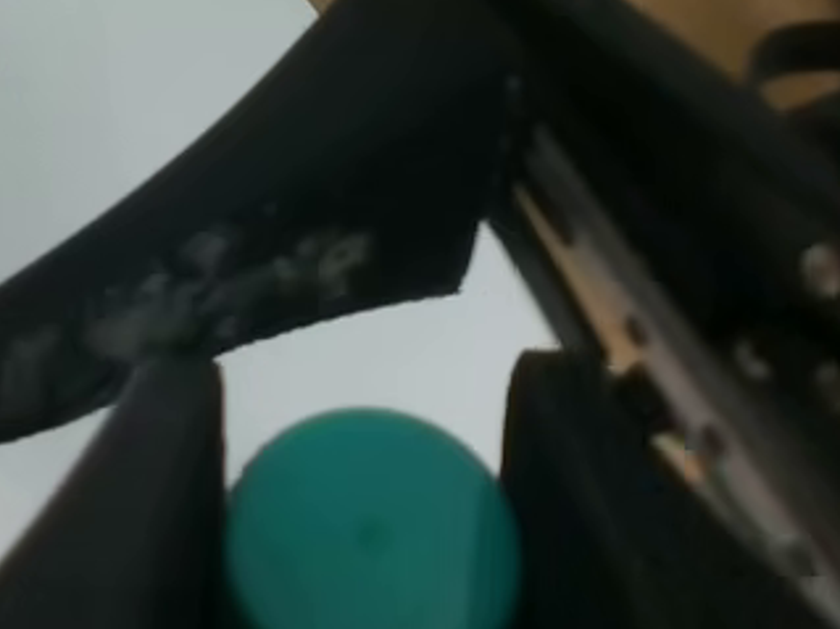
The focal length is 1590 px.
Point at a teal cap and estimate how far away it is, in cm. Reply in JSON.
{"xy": [372, 559], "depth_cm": 10.4}
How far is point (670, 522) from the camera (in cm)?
9.4
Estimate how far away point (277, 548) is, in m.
0.10
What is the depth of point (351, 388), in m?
0.56
